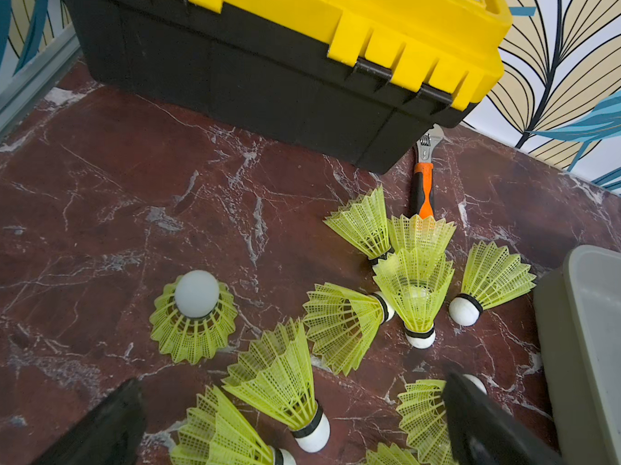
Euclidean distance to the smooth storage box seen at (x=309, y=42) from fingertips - 8 in
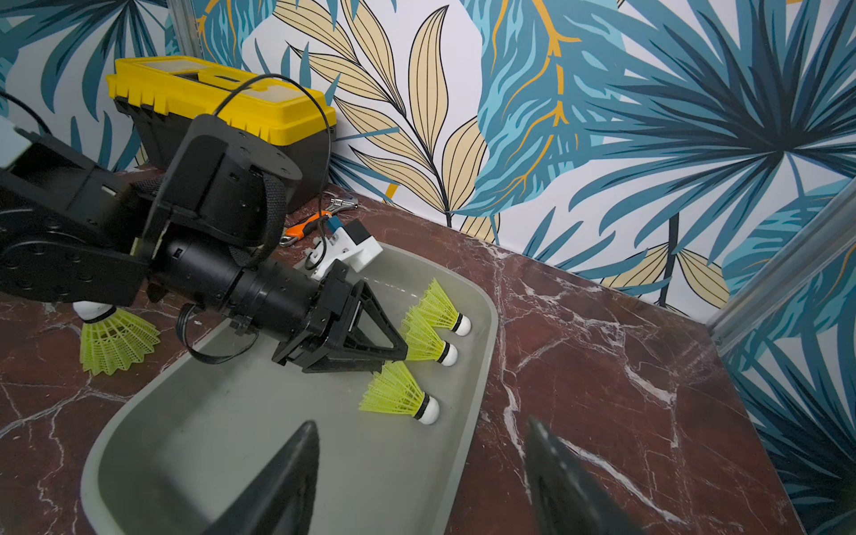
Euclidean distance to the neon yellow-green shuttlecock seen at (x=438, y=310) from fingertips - 12 in
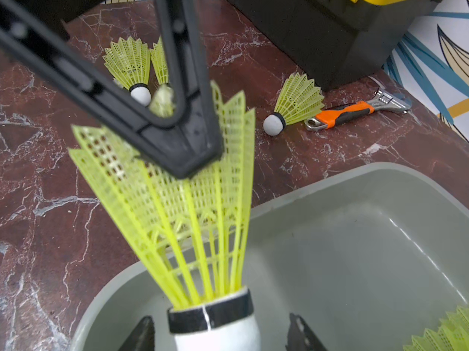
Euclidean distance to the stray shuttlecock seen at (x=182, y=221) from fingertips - 2 in
